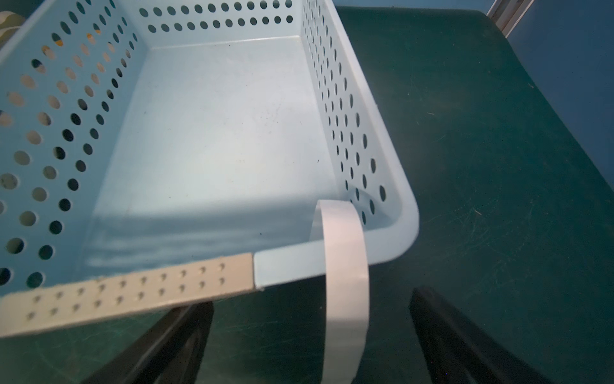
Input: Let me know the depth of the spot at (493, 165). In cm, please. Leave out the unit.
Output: 20
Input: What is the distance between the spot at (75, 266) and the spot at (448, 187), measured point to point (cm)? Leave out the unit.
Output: 29
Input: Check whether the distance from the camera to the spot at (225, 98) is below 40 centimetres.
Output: Yes.
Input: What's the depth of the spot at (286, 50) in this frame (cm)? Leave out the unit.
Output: 26
